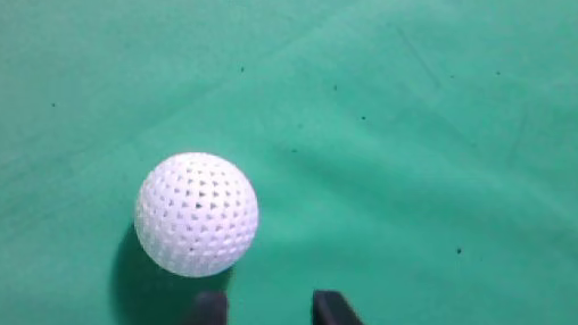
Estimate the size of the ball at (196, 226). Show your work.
Actual size ≈ 3.9 cm
Opposite edges: (196, 152), (196, 277)
Size in the image = 277 − 152 = 125 px
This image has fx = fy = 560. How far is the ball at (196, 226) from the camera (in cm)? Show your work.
Distance from the camera = focal length × actual size / size in the image = 560 × 3.9 / 125 = 17.5 cm
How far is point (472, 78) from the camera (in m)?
0.228
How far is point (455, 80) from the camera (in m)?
0.227
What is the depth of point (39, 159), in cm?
19.8
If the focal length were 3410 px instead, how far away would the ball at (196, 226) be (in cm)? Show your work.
Distance from the camera = focal length × actual size / size in the image = 3410 × 3.9 / 125 = 106.4 cm
